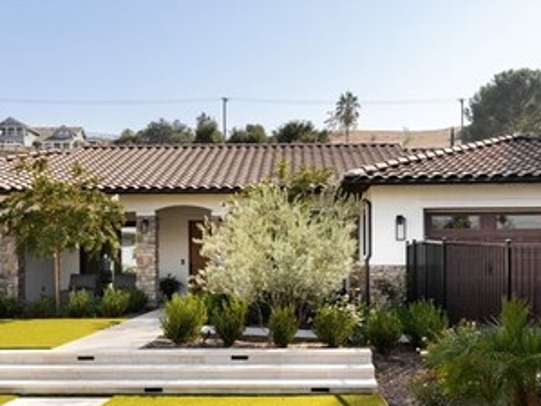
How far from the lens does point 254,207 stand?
11261 millimetres

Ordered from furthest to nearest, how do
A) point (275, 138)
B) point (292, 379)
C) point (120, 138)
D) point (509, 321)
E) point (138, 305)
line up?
point (120, 138) > point (275, 138) > point (138, 305) > point (292, 379) > point (509, 321)

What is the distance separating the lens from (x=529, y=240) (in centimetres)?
1411

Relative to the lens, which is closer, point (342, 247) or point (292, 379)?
point (292, 379)

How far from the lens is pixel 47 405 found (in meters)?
8.30

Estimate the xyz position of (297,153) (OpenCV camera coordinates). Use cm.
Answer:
(99, -178, 2239)

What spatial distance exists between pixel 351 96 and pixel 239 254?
229 feet

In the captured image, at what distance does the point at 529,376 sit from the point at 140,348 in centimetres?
655

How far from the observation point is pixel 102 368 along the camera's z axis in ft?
30.5

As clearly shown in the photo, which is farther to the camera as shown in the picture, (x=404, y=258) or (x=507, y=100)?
(x=507, y=100)

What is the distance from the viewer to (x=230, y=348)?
1010cm

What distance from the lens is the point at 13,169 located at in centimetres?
1979

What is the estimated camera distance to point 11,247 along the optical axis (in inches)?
678

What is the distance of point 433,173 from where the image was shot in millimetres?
13939

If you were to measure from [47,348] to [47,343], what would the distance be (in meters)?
0.70

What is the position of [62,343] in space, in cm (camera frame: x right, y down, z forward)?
(-371, 251, 1126)

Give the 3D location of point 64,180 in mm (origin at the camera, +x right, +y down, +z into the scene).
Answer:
(-5276, -579, 16196)

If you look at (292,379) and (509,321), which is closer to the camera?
(509,321)

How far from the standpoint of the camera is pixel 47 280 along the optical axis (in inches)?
742

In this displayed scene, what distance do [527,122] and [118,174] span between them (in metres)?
54.3

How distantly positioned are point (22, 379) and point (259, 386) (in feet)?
11.5

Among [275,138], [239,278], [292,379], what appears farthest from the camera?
[275,138]

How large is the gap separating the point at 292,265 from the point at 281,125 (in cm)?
2964
